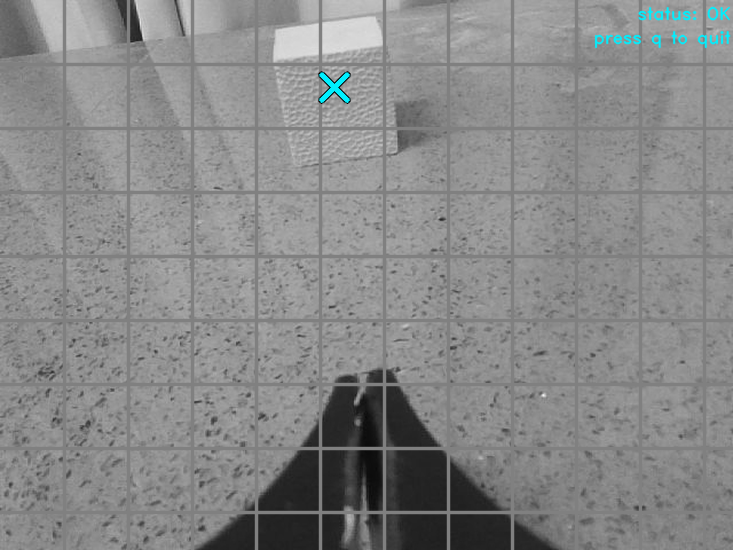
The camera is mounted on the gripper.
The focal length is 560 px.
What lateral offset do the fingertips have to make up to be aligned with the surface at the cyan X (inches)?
0.7 inches left.
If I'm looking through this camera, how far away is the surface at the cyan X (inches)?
11.5 inches.
